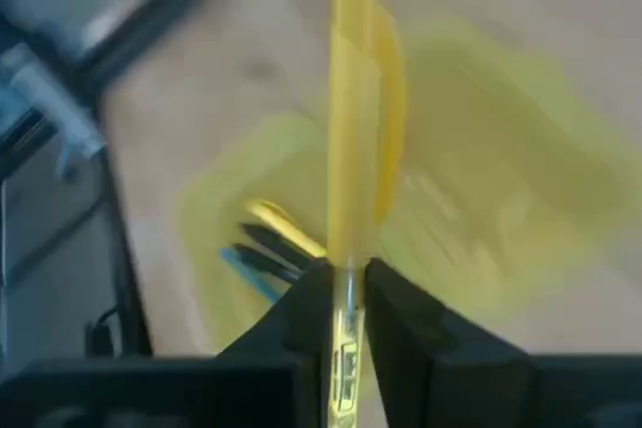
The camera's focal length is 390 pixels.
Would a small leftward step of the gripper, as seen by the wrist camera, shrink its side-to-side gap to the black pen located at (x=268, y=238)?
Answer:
yes
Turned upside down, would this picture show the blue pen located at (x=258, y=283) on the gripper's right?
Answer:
yes
